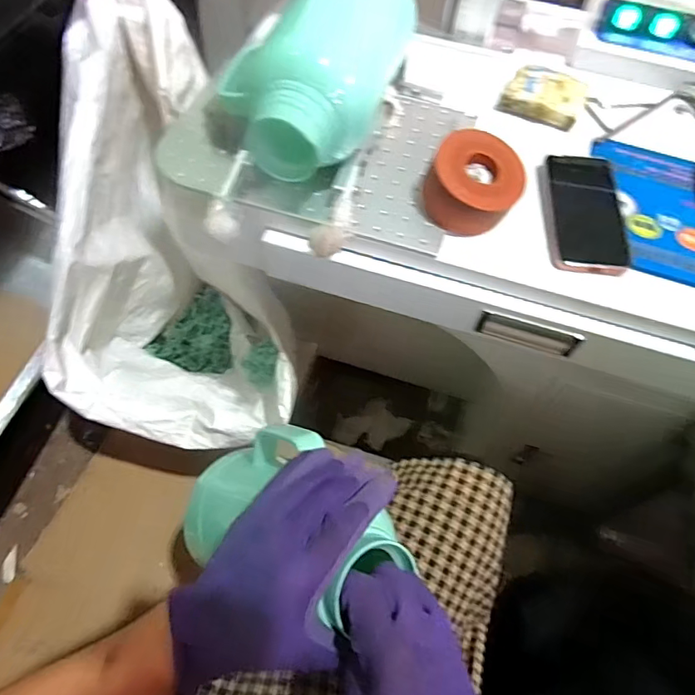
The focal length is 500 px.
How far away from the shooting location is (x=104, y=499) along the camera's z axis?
952mm

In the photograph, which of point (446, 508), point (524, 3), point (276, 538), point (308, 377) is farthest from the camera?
point (308, 377)

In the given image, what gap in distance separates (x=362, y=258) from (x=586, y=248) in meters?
0.23

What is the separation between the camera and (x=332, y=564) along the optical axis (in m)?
0.32

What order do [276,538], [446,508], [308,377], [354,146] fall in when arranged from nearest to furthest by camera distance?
[276,538] → [446,508] → [354,146] → [308,377]

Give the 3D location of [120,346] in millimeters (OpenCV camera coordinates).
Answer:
(-444, -2, 971)

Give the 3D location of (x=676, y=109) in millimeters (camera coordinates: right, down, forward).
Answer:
(434, -315, 655)

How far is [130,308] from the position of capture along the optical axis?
0.98 metres

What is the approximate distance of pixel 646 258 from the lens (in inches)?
20.05

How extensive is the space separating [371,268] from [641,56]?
0.51 meters

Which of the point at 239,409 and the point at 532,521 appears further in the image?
the point at 532,521

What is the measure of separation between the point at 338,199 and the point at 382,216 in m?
0.06

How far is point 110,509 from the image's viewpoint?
96.2 cm

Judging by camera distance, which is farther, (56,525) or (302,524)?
(56,525)

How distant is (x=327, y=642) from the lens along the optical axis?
12.81 inches

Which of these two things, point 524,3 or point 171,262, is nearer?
point 524,3

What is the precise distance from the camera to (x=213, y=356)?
105.5cm

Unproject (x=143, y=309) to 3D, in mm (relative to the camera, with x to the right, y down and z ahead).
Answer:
(-414, -77, 1006)

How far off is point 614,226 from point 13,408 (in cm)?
83.8

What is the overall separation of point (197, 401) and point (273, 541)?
44.5 centimetres

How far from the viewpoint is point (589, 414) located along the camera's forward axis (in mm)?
714

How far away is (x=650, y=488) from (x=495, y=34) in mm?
660

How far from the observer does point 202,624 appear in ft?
1.03
